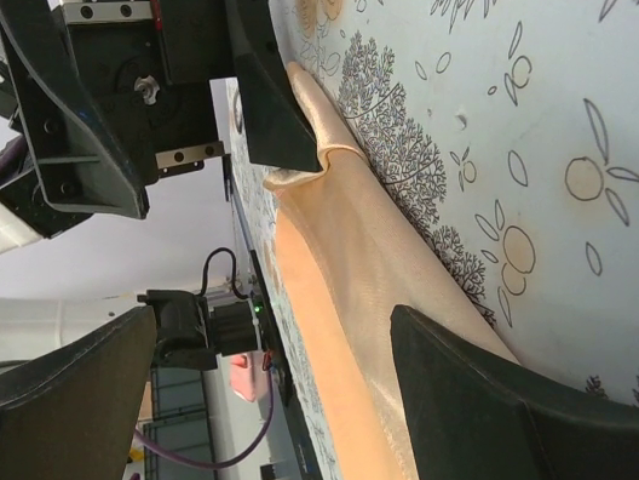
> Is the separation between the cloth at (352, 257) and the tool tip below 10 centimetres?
yes
